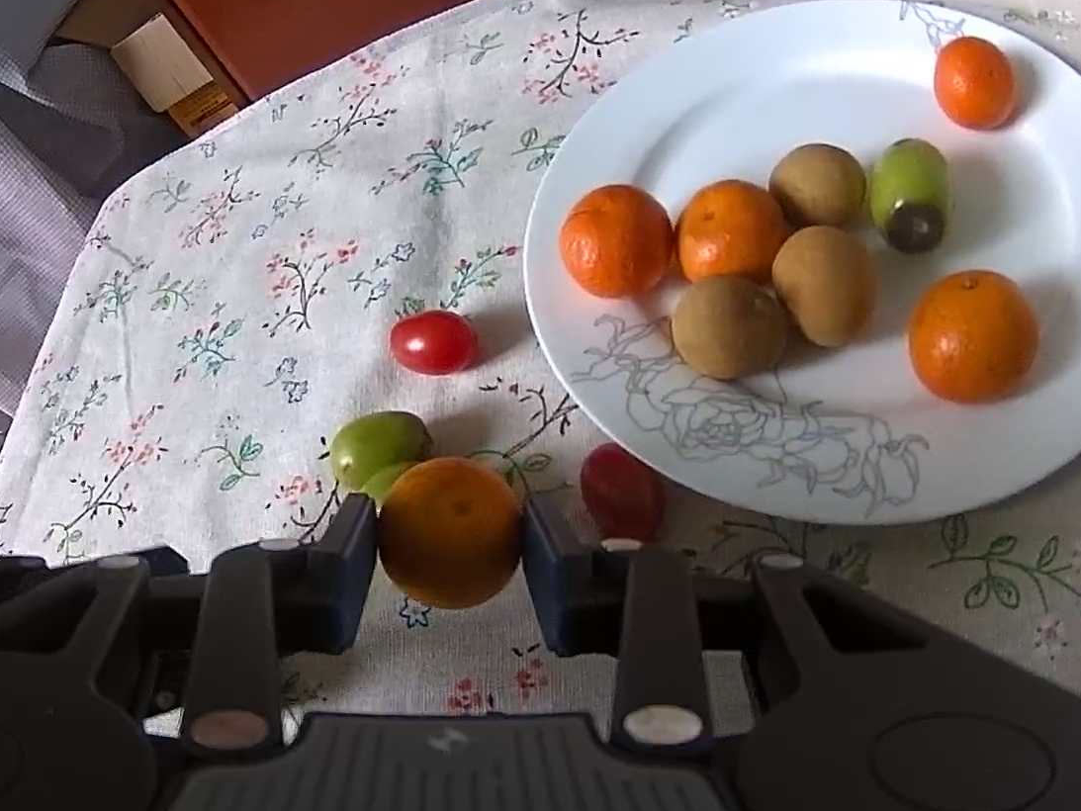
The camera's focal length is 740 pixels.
[request] The small dark-red tomato @ (435, 341) remains still. In the picture, must the green fruit @ (908, 190) travel down or up to get to it?
[reply] down
[request] Benchmarked against the white plate @ (842, 435), is the small dark-red tomato @ (435, 341) farther or closer from the viewer's standpoint?
[reply] farther
[request] Is the small dark-red tomato @ (435, 341) less than 5.1 cm wide? Yes or no?
[reply] yes
[request] Moving the white plate @ (842, 435) horizontally to reach the small dark-red tomato @ (435, 341): right or left?
[reply] left
[request] Horizontally in the photo, is the path from the small dark-red tomato @ (435, 341) to the floral cloth @ (243, 279) to the right or to the left?
[reply] left
[request] left or right: which way does the floral cloth @ (243, 279) go to reach the green fruit @ (908, 190)?
[reply] right
[request] If someone slid the white plate @ (842, 435) over to the floral cloth @ (243, 279), would it travel up or down in the frame?
[reply] up
